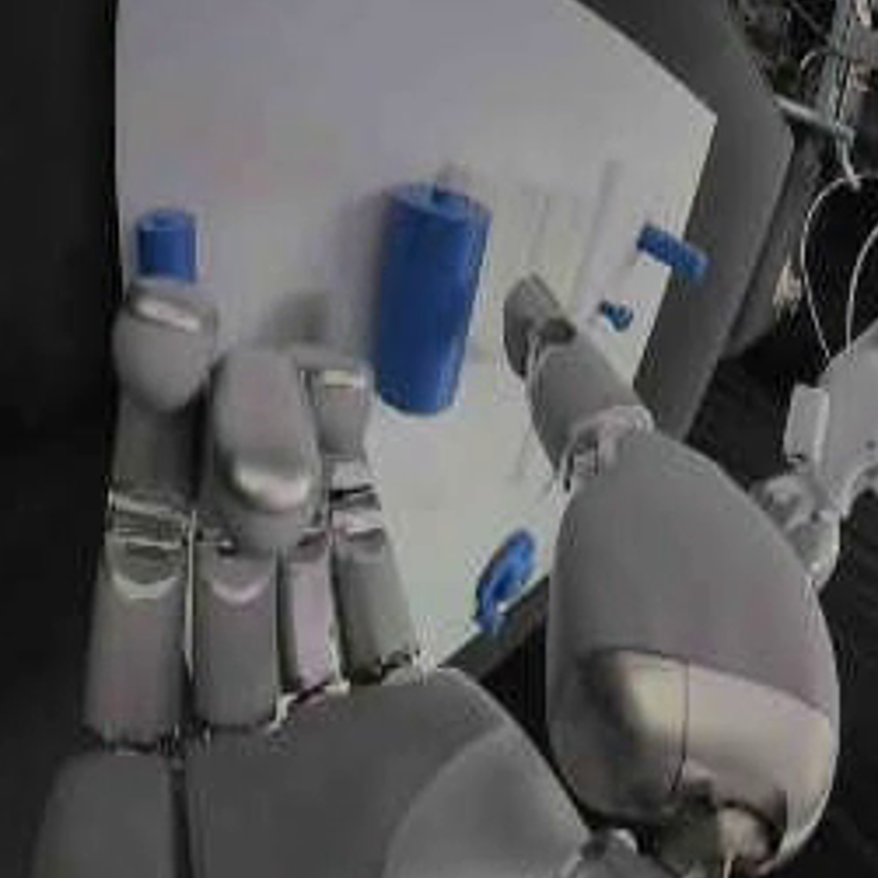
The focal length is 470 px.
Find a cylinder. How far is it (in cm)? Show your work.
Location: (435, 299)
Opposite edges: (377, 294), (474, 304)
Apparent size = √((474 - 377)² + (304 - 294)²) = 98 px
Physical size ≈ 3.2 cm
Distance = focal length × physical size / apparent size = 470 × 3.2 / 98 = 15.3 cm
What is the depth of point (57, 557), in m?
0.126
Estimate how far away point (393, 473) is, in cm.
21.6
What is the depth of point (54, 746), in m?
0.148
